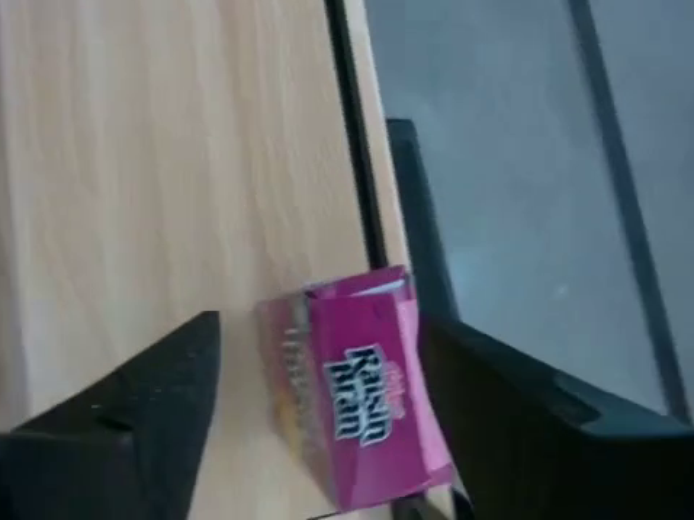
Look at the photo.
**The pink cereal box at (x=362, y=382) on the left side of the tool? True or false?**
false

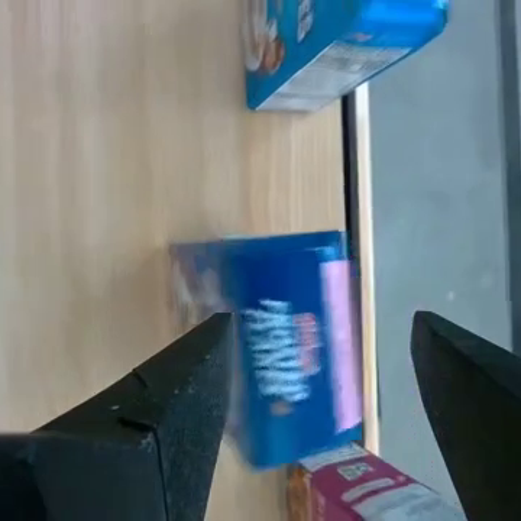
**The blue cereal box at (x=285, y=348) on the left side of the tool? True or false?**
true

